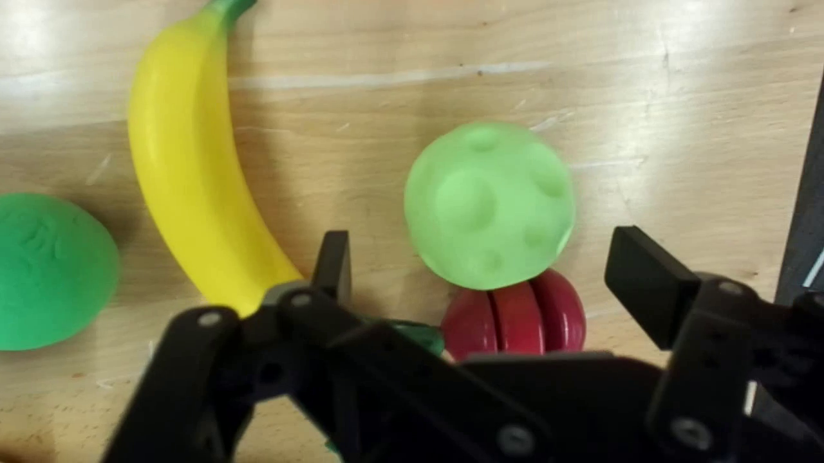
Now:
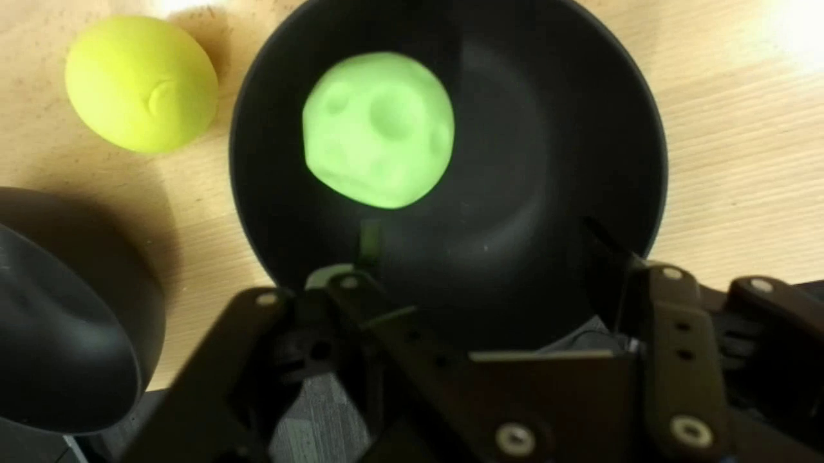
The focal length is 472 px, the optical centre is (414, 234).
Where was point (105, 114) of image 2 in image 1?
out of view
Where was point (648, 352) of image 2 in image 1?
on the gripper
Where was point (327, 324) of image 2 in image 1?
on the gripper
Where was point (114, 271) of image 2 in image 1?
out of view
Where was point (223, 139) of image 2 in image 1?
out of view
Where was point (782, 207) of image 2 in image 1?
out of view
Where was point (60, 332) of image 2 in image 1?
out of view
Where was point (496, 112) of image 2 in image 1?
out of view
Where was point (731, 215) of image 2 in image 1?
out of view
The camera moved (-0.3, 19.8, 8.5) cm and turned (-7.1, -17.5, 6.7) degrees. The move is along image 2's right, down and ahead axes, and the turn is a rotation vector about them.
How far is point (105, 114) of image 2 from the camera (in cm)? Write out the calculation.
Match in image 1: out of view, so can't triangulate
Depth by eye: about 19.7 cm
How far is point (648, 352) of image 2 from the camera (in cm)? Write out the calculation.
Match in image 1: it moves with the camera, so can't triangulate
Depth by eye: about 8.5 cm
